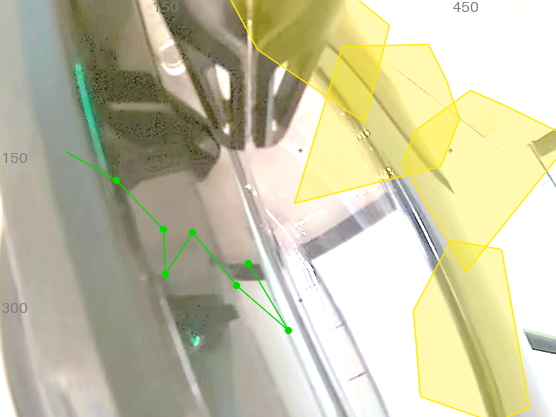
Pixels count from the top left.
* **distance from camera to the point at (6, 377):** 17.1 cm
